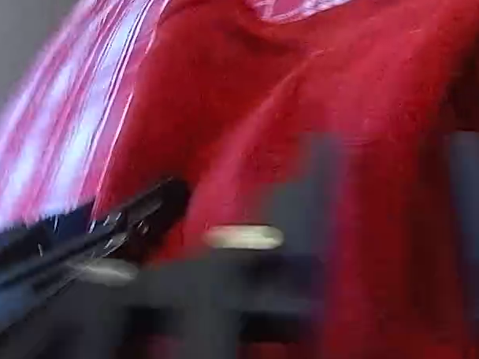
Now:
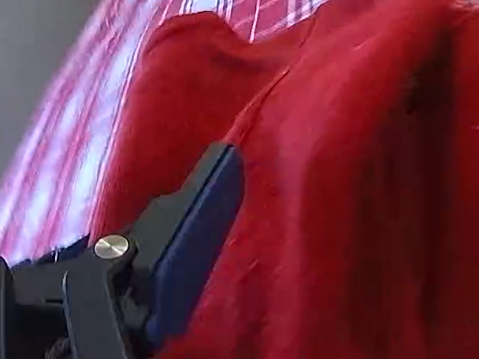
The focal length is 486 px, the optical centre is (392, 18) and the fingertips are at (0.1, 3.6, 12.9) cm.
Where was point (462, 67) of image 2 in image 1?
out of view
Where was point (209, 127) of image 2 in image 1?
[222, 103]
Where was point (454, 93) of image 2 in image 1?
out of view
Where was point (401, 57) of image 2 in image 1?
[446, 46]
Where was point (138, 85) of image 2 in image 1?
[149, 56]
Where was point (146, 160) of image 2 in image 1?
[153, 135]
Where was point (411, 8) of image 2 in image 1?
[453, 1]
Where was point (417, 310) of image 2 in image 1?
[458, 292]
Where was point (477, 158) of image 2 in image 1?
out of view
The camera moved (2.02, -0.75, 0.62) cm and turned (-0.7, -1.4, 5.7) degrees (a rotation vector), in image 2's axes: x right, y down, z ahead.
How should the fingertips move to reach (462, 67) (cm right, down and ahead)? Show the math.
Same point in image 1: out of view, so can't triangulate
Estimated depth: about 17.5 cm
Right of the camera = (x - centre x) * depth / focal length = (462 - 392) * 17.5 / 486 = 2.5 cm
Down from the camera = (y - centre y) * depth / focal length = (67 - 18) * 17.5 / 486 = 1.8 cm
From the fingertips = (right, down, depth) - fingertips = (2.5, 1.8, 17.5) - (0.1, 3.6, 12.9) = (2.4, -1.8, 4.6) cm
Between the fingers? no
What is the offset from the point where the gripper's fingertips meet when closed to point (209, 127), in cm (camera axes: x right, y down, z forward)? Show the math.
Same point in image 1: (222, 103)
Lens distortion: too large to triangulate
Estimated depth: about 22.9 cm
Right of the camera: about -9.3 cm
Down from the camera: about 5.5 cm
From the fingertips = (right, down, depth) - fingertips = (-9.3, 5.5, 22.9) - (0.1, 3.6, 12.9) = (-9.4, 1.9, 10.0) cm
Between the fingers? no
